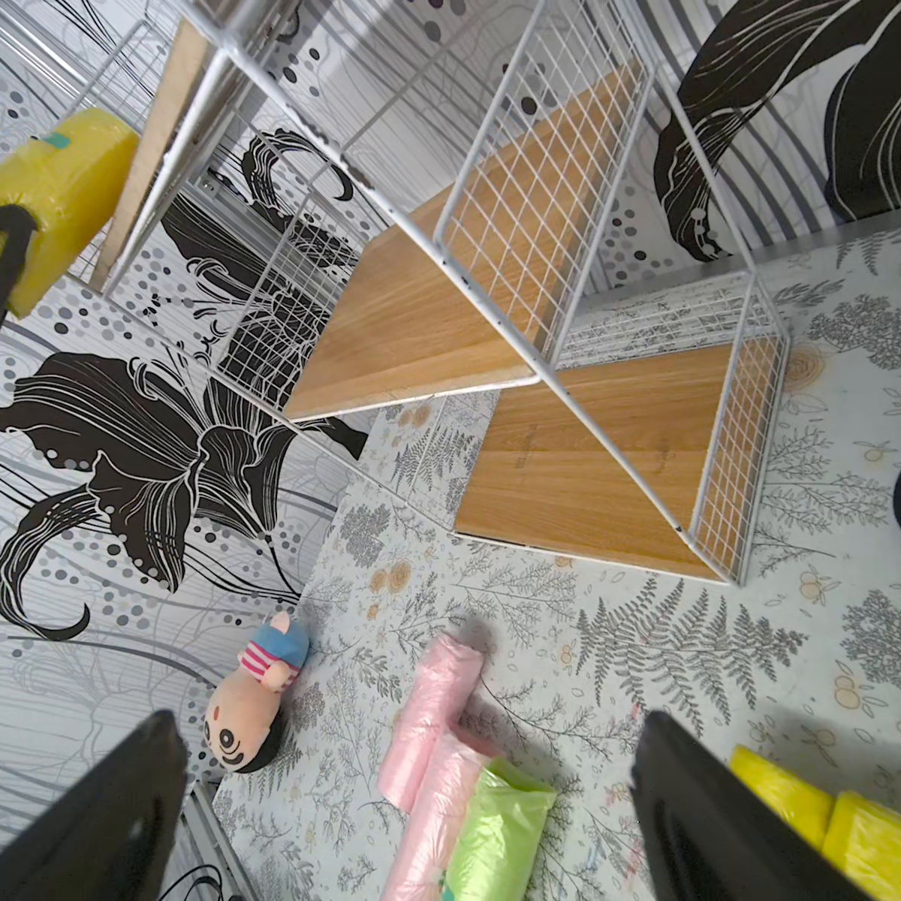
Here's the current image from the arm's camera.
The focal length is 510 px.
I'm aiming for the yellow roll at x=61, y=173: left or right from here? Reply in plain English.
Looks like left.

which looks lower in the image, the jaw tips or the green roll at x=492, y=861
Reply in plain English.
In the image, the green roll at x=492, y=861 appears lower than the jaw tips.

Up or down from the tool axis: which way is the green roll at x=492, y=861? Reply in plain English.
In the gripper's frame, the vertical direction toward the green roll at x=492, y=861 is down.

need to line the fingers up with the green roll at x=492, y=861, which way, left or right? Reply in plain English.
Right, no doubt.

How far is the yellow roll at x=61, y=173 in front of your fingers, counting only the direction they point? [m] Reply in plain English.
That'd be 0.292 m.

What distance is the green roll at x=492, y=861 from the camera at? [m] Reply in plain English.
Its depth is about 0.347 m.

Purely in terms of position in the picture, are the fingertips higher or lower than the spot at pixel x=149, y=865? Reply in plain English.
The fingertips are higher in the picture.

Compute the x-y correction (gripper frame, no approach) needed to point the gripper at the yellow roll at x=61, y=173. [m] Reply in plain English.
Move 0.221 m to the left and 0.091 m up.

